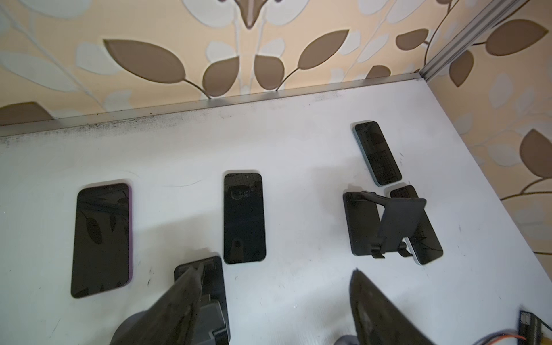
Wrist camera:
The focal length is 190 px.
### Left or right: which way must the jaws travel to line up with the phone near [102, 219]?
left

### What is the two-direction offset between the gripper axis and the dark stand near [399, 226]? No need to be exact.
right 19 centimeters, down 12 centimeters

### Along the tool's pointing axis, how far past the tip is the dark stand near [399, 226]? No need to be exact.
17 centimeters

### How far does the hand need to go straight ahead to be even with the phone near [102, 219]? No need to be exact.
17 centimeters

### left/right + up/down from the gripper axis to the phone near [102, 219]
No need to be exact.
left 26 centimeters, down 11 centimeters

